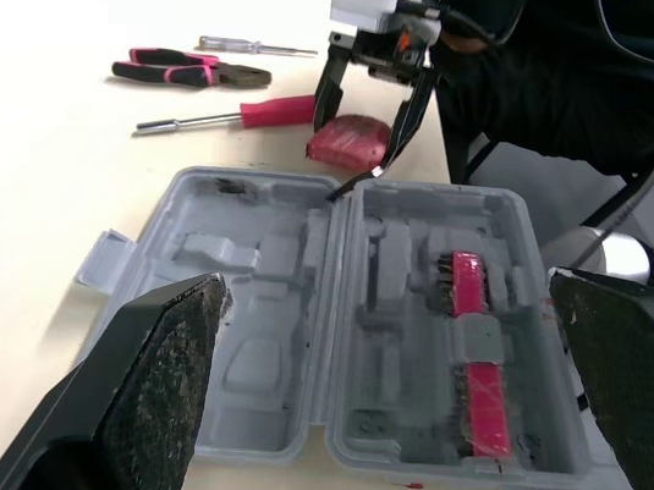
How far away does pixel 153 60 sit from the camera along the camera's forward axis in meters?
0.484

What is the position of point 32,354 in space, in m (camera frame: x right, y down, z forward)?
(-0.154, 0.058, 0.256)

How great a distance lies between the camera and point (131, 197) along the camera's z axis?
1.128 feet

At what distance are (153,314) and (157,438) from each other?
0.057ft

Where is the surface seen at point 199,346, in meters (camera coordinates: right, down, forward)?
(-0.022, 0.018, 0.086)

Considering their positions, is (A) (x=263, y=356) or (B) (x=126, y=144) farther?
(B) (x=126, y=144)

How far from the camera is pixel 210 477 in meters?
0.214

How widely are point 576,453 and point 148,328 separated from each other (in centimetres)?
21.2

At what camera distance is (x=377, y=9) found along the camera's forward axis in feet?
0.933

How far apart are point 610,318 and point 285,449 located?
6.57 inches

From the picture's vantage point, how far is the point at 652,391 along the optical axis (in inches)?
2.67

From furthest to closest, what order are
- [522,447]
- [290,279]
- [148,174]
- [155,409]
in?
1. [148,174]
2. [290,279]
3. [522,447]
4. [155,409]

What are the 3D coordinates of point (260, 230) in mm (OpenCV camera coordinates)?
(-41, -10, 309)

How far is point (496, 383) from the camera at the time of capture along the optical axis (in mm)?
229

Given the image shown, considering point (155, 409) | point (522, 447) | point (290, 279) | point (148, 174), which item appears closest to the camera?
point (155, 409)

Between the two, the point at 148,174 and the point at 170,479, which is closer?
the point at 170,479

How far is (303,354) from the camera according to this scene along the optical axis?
0.249m

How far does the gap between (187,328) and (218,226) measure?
237 millimetres

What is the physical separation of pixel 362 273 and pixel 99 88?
13.30 inches

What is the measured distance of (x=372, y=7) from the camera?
0.285m

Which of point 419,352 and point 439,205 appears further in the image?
point 439,205

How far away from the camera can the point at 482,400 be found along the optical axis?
0.744 feet

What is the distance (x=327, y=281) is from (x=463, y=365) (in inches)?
3.39
